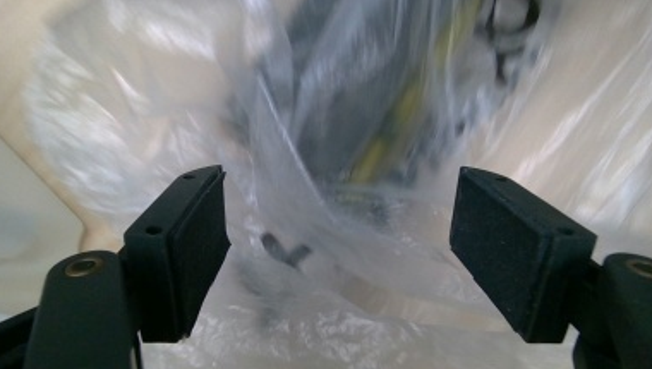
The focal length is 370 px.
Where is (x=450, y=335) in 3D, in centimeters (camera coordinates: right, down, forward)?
(5.3, 6.4, 15.9)

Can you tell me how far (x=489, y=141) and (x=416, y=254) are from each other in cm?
6.4

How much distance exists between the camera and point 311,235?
17.0 cm

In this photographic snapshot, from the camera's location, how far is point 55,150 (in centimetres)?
20.0

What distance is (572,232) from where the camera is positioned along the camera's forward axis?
0.240 ft

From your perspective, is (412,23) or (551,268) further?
(412,23)

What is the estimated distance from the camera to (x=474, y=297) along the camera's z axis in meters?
0.161

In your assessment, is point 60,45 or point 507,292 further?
point 60,45

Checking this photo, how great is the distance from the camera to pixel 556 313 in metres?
0.075

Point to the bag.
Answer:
(362, 115)

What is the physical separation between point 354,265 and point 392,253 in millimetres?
18

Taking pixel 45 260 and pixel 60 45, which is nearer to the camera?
pixel 45 260

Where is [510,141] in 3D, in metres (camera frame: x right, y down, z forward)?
(0.086, -0.020, 0.176)

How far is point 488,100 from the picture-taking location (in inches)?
7.12

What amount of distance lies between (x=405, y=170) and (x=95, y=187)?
0.159m

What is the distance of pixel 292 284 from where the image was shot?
167 millimetres

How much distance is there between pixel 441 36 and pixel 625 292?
0.493ft

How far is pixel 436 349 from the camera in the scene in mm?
158
